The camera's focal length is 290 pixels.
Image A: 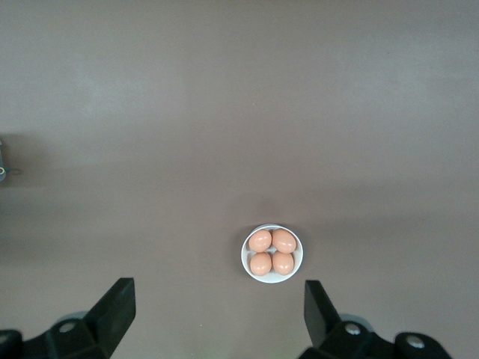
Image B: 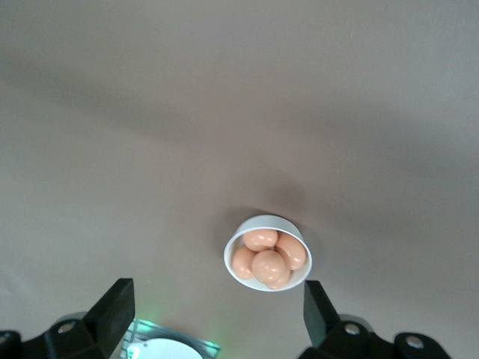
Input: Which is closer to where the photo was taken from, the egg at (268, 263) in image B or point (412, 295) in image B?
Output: The egg at (268, 263) in image B
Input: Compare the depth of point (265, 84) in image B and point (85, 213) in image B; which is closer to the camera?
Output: Point (265, 84) in image B
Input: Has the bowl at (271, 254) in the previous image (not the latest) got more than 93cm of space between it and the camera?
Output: No
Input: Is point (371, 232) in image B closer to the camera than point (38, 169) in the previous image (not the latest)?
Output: Yes
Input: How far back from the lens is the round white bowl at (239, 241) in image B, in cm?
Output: Roughly 41.3cm
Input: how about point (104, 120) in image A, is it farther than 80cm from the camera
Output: No
